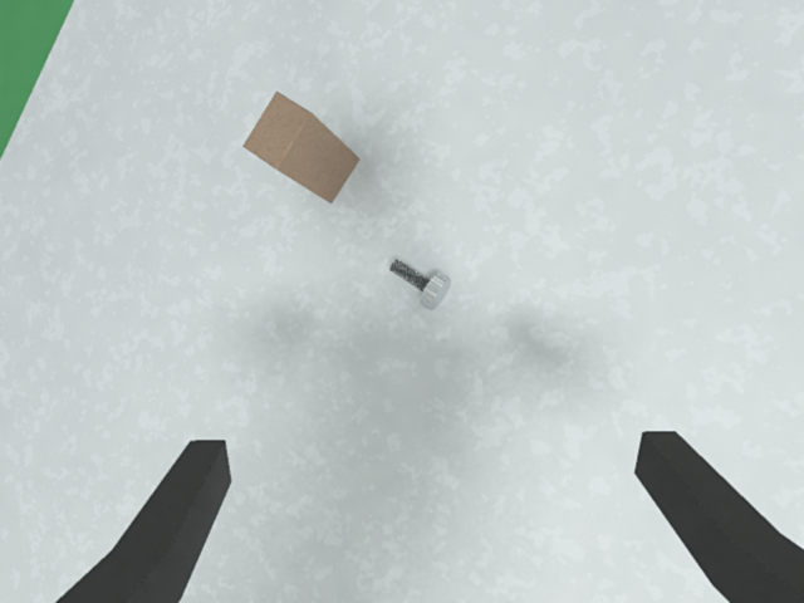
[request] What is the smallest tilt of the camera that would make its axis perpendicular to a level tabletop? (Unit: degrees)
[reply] 18
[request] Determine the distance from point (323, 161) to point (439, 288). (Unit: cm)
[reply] 8.8
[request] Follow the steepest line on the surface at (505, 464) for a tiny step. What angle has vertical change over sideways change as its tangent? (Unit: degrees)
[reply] 0
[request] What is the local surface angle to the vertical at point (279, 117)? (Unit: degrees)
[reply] 90
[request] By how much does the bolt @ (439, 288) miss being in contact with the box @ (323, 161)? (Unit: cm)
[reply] 5.5
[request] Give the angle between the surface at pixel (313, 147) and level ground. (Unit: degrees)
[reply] 90
